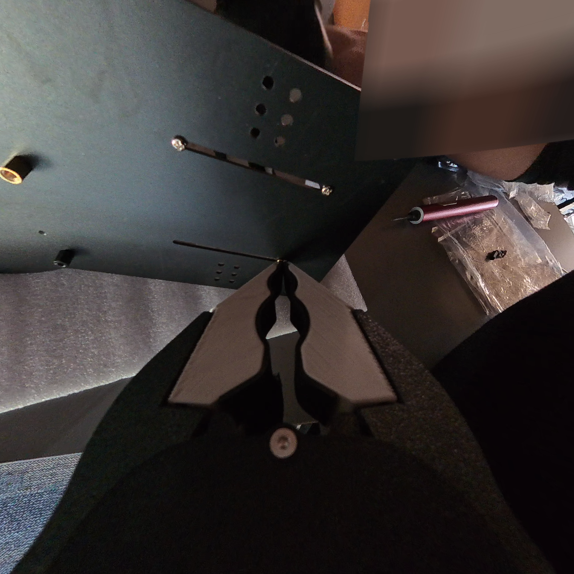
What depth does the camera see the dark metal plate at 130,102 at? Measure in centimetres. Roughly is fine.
8 cm.
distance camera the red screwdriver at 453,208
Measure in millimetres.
290 mm.
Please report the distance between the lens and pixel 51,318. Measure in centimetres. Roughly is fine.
14 cm.
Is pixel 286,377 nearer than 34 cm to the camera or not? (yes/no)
Yes.
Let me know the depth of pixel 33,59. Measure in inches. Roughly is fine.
3 in.
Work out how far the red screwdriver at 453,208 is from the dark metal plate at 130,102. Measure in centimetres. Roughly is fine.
33 cm.
